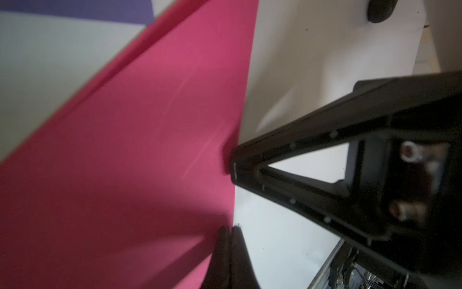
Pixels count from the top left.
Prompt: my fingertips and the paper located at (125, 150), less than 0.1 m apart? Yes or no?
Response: Yes.

